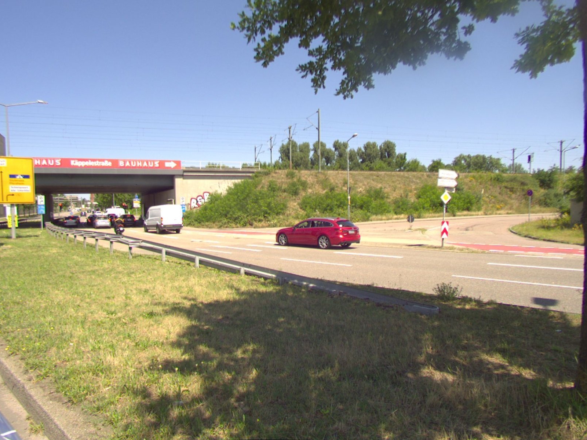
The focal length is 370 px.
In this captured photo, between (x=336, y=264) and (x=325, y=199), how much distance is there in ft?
99.1

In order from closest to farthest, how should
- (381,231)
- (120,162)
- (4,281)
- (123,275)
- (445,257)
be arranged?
(4,281) < (123,275) < (445,257) < (381,231) < (120,162)

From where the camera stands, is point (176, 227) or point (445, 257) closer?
point (445, 257)

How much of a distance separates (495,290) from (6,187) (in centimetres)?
2773

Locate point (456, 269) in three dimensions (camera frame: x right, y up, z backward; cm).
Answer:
(454, -134, -1057)

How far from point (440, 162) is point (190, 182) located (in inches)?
1894

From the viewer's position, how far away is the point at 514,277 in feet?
30.2

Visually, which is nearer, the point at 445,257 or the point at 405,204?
the point at 445,257

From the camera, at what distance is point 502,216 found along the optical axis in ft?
149

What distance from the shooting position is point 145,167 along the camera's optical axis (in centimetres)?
4239

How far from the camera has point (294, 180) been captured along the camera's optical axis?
153 feet

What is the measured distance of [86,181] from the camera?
137ft

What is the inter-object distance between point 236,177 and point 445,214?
25.9 m

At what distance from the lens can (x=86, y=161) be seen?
40.0 meters

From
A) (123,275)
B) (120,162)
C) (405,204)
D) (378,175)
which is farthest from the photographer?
(378,175)

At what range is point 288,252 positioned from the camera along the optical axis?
16442 millimetres

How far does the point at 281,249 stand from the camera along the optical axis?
58.4 ft

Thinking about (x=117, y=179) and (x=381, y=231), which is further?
(x=117, y=179)

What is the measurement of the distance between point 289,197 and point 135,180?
19177 millimetres

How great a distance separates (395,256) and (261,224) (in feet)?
77.7

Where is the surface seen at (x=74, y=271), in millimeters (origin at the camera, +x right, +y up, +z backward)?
(-5907, -1339, -9499)

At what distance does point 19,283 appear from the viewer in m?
7.15

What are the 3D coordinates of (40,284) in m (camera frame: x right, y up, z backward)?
(-5.15, -1.27, -7.13)
